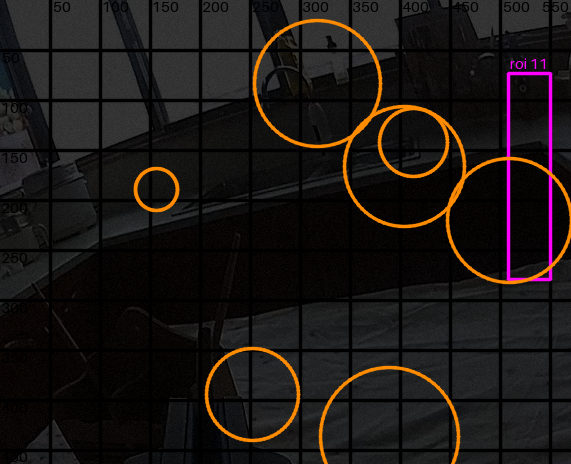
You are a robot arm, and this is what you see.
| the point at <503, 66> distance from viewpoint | 4.8 feet |
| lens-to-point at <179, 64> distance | 6.9 feet |
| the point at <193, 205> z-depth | 5.4 feet |
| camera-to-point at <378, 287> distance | 4.7 feet |
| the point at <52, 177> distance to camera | 5.9 feet |
